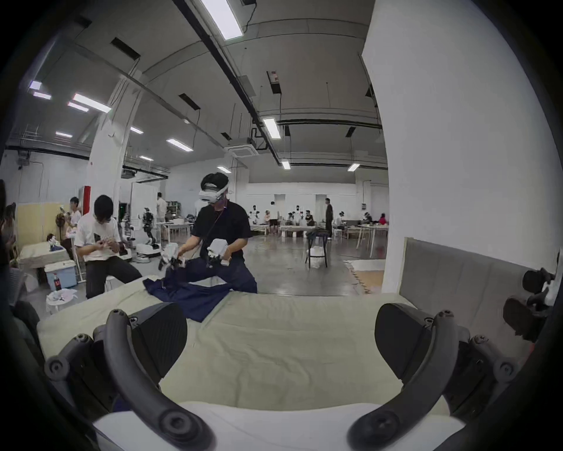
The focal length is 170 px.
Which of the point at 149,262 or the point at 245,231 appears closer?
the point at 245,231

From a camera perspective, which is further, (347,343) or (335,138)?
(335,138)

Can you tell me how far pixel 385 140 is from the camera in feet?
4.188

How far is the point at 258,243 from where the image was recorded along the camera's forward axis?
19.754 feet

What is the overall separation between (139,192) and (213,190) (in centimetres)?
462.1

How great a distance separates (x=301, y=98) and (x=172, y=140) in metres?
4.781

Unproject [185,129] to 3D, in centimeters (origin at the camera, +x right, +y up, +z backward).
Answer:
(-469.3, 471.1, -632.2)

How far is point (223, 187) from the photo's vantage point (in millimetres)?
1148

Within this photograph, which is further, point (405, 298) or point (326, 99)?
point (326, 99)

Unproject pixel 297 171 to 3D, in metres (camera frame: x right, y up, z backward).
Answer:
(0.869, 3.117, -9.092)

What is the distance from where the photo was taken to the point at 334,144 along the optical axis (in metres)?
8.702

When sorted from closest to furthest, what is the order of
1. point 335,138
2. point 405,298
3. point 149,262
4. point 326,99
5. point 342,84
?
point 405,298 → point 149,262 → point 342,84 → point 326,99 → point 335,138

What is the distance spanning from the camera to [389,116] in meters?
1.102

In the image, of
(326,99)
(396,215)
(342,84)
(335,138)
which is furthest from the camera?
(335,138)

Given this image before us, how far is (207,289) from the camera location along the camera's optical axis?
3.144 feet

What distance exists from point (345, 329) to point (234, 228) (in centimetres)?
105.7

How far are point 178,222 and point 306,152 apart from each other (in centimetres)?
849.6

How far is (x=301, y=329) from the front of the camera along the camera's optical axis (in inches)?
25.29

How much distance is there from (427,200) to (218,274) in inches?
63.35

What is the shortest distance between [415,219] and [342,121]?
14.239 ft

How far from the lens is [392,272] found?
1219 millimetres

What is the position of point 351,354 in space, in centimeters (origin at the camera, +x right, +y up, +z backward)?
(25.6, -47.3, -45.9)

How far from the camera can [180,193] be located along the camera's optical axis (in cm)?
1011.0
